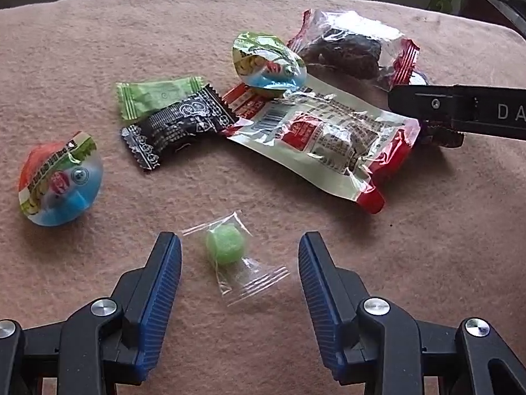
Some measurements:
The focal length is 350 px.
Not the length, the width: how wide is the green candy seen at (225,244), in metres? 0.014 m.
